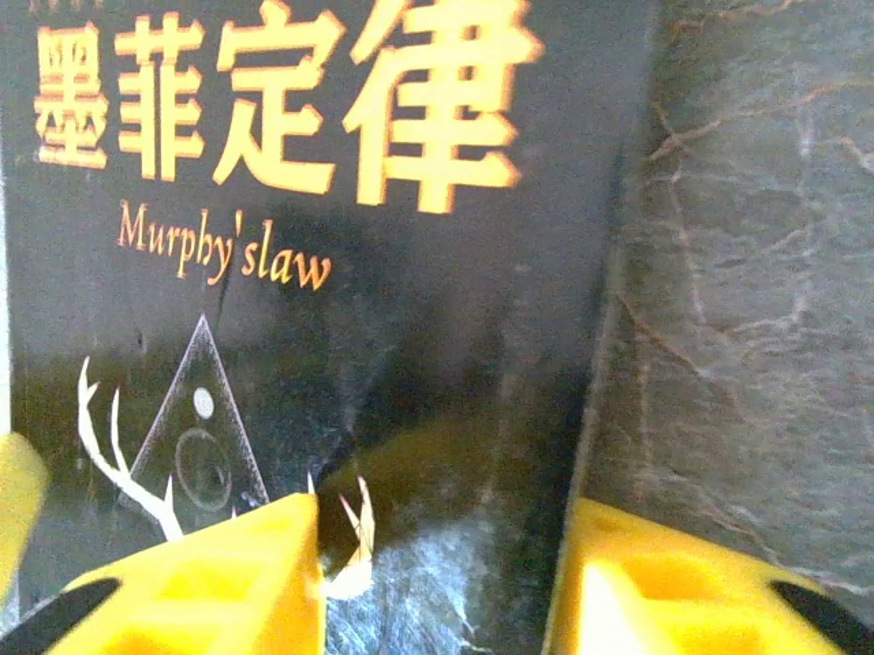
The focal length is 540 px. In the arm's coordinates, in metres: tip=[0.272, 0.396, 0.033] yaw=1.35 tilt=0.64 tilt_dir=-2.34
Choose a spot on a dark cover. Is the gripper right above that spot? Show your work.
Dark cover: pixel (307, 224)
Spot straight below the gripper: (444, 523)
Gap right in the picture ≈ -0.030 m
Gap up in the picture ≈ 0.053 m
Picture right, in the arm's axes = (cos(yaw), sin(yaw)) = (cos(1.35), sin(1.35)) = (0.219, 0.976)
Picture up, in the arm's axes = (-sin(yaw), cos(yaw)) = (-0.976, 0.219)
Move = gap right * picture right + gap up * picture up = -0.030 * (0.219, 0.976) + 0.053 * (-0.976, 0.219) = (-0.058, -0.018) m
Target = tip + move = (0.272, 0.396) + (-0.058, -0.018) = (0.214, 0.378) m
Length of the move = sqrt((-0.058)^2 + (-0.018)^2) = 0.061 m
Lined up (within 0.02 m)? 0.061 >= 0.02, so no
